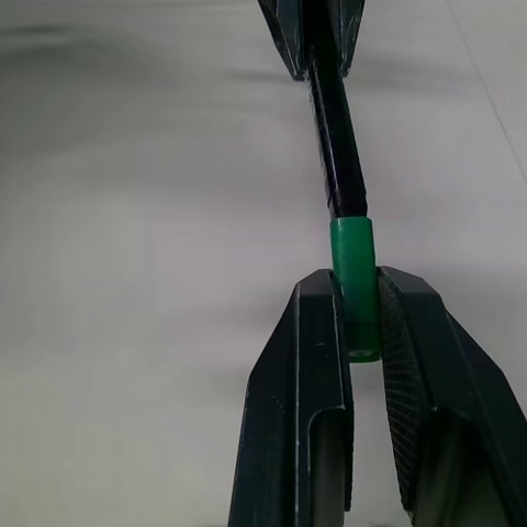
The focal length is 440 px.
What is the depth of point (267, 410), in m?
0.061
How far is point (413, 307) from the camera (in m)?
0.073
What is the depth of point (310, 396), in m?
0.061
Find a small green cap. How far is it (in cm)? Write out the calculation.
Pixel: (350, 257)
Edges: (350, 218), (362, 361)
Apparent size = sqrt((362 - 350)^2 + (361 - 218)^2) = 144 px
Physical size ≈ 3.2 cm
Depth = focal length * physical size / apparent size = 440 * 3.2 / 144 = 9.8 cm
